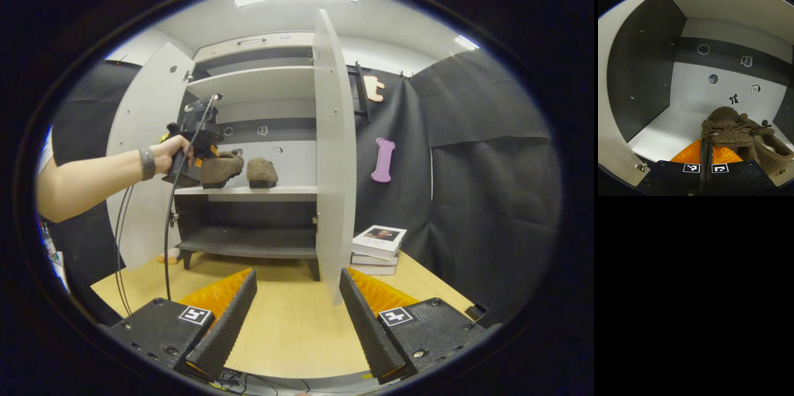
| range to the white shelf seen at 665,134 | 25 cm. |
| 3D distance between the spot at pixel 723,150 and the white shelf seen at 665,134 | 20 cm. |
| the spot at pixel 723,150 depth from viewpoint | 10 cm. |
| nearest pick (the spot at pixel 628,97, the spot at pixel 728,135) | The spot at pixel 728,135. |
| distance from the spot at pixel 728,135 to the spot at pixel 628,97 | 21 cm. |
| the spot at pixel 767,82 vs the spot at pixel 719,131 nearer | The spot at pixel 719,131. |
